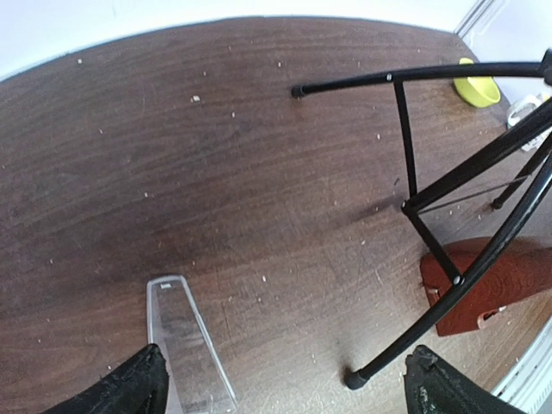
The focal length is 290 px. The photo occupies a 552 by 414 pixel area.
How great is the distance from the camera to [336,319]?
28.7 cm

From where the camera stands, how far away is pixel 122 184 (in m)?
0.284

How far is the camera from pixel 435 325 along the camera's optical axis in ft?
1.015

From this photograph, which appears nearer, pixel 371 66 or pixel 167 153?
pixel 167 153

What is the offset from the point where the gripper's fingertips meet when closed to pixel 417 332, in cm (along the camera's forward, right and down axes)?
(11.5, 11.0, 4.3)

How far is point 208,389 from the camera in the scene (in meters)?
0.237

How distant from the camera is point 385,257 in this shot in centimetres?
32.4

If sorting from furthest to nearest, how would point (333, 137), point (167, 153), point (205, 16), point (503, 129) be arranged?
point (503, 129) > point (205, 16) > point (333, 137) > point (167, 153)

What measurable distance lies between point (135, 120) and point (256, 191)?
176 millimetres

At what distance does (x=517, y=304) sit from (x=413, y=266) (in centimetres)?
23.8

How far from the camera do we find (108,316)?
0.237 m

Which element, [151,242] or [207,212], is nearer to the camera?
[151,242]

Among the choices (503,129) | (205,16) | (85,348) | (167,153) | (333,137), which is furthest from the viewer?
(503,129)

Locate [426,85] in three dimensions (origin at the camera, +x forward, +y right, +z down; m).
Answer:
(0.463, 0.269, -0.243)

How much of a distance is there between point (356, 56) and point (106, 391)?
1.738 feet

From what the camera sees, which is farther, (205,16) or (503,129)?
(503,129)

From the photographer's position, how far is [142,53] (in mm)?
350

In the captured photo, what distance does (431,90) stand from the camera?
18.19 inches

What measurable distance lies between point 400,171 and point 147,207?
12.65 inches

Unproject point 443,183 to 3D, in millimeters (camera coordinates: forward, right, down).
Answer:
(263, 163, -33)

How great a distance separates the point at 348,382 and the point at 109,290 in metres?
0.259

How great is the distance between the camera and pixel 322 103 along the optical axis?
381mm

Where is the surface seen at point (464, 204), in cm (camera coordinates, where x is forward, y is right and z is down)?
(38.4, 27.6, -1.7)

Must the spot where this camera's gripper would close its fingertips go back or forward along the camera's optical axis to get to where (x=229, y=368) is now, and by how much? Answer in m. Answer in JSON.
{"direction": "forward", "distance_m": 0.155}

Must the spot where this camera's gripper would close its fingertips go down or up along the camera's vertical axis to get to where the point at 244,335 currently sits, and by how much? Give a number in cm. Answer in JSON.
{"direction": "down", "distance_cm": 6.2}

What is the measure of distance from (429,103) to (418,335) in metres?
0.409

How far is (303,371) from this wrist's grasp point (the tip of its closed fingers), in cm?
19.9
